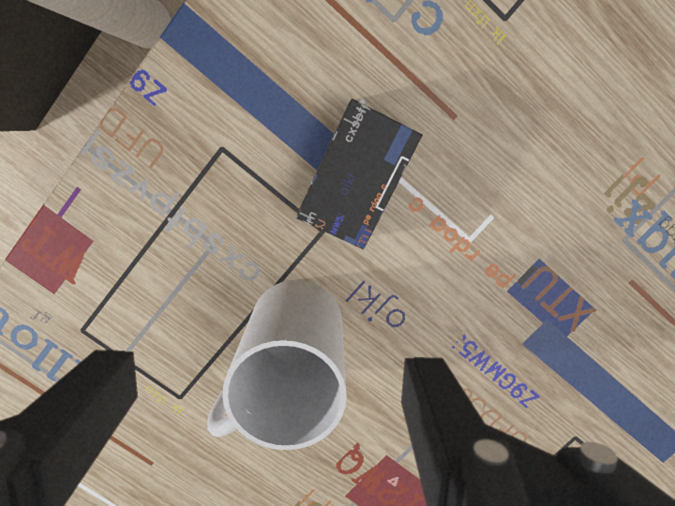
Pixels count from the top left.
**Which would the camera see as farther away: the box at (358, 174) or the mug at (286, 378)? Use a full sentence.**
Given the box at (358, 174) and the mug at (286, 378), the farther one from the lens is the mug.

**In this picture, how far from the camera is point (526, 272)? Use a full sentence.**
The camera's distance to point (526, 272) comes out to 36.3 cm.

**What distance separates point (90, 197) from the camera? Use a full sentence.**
Looking through the camera, point (90, 197) is about 34.3 cm away.

